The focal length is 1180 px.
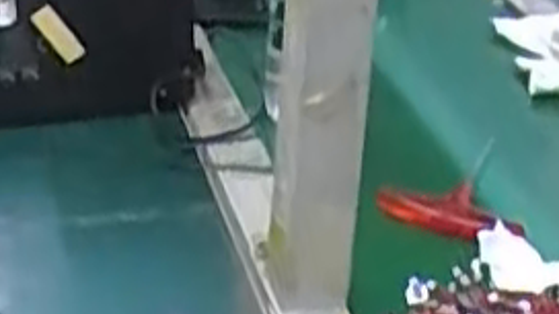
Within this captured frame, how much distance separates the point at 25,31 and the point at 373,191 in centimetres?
26.0

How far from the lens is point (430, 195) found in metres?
0.756

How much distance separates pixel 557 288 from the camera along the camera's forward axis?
0.666 m

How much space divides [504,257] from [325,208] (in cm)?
12.9

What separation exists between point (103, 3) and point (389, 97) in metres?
0.234

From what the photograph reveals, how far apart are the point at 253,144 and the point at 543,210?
0.199 meters

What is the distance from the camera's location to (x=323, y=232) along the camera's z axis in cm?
62.6

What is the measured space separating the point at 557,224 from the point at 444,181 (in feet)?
0.281

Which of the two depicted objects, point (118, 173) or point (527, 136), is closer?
point (118, 173)

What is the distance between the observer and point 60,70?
824mm

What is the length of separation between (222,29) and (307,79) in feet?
1.189

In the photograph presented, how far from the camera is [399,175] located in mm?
745

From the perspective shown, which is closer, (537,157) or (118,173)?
(118,173)

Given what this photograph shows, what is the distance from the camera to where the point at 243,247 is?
2.321 feet

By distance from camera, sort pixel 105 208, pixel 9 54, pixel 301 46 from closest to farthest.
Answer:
pixel 301 46 < pixel 105 208 < pixel 9 54

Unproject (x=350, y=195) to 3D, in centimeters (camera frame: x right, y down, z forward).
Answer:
(3.7, 2.1, 61.9)

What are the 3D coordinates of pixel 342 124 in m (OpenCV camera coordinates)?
(0.031, -0.016, 0.586)

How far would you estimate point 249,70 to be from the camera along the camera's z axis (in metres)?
0.863

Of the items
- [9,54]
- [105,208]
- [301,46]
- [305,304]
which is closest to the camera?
[301,46]

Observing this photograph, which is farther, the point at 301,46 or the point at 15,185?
the point at 15,185

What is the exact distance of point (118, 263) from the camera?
69.3 cm

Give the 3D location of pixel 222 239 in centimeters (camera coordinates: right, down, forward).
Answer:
(-3.4, 4.9, 70.2)

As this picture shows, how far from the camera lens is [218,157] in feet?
2.552
